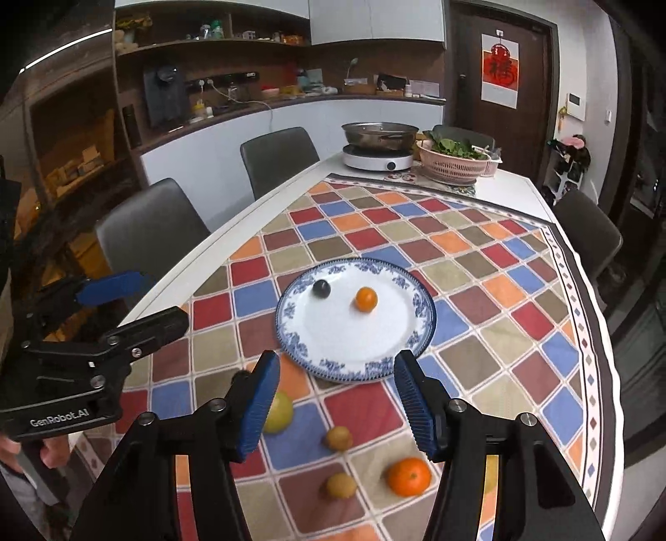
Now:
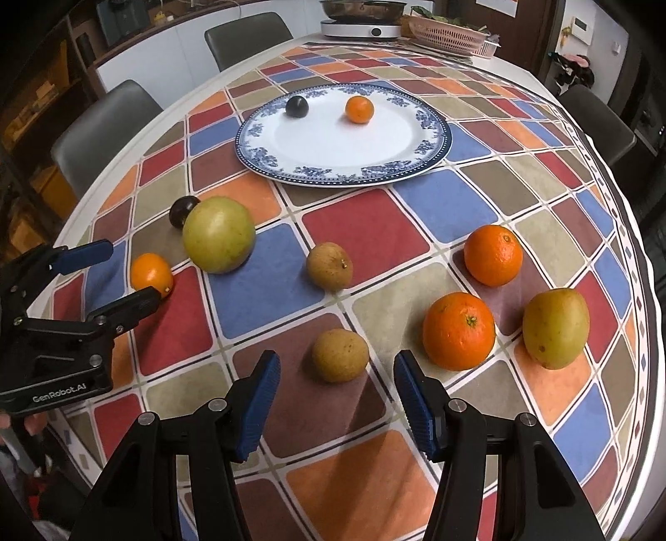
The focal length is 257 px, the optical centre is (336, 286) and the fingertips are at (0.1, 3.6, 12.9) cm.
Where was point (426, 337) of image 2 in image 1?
[390, 479]
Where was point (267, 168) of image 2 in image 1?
[301, 358]
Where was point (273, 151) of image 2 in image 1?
[304, 338]
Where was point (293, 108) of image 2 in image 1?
[318, 290]
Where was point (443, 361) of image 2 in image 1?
[398, 493]
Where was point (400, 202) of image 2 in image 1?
[389, 390]
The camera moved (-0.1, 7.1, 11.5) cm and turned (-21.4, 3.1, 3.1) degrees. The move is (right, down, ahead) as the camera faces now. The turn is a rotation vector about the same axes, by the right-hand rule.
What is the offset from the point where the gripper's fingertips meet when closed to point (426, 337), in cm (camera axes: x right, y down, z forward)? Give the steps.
Same point in image 1: (390, 479)
Lens distortion: too large to triangulate
Depth by eye ≈ 12.3 cm
Right of the camera ≈ 4.6 cm
Down from the camera ≈ 2.6 cm
From the fingertips = (right, down, depth) - fingertips = (4.6, 2.6, 12.3) - (0.1, 3.6, 12.9) = (4.5, -1.0, -0.6) cm
If I closed now, would that point be between the fingertips? maybe
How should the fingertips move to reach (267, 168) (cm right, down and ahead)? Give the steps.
Same point in image 1: (301, 358)
Lens distortion: too large to triangulate
Depth by eye ≈ 19.0 cm
Right of the camera ≈ -5.7 cm
Down from the camera ≈ -9.7 cm
From the fingertips = (right, down, depth) - fingertips = (-5.7, -9.7, 19.0) - (0.1, 3.6, 12.9) = (-5.8, -13.3, 6.1) cm
If I closed now, would that point be between the fingertips? no
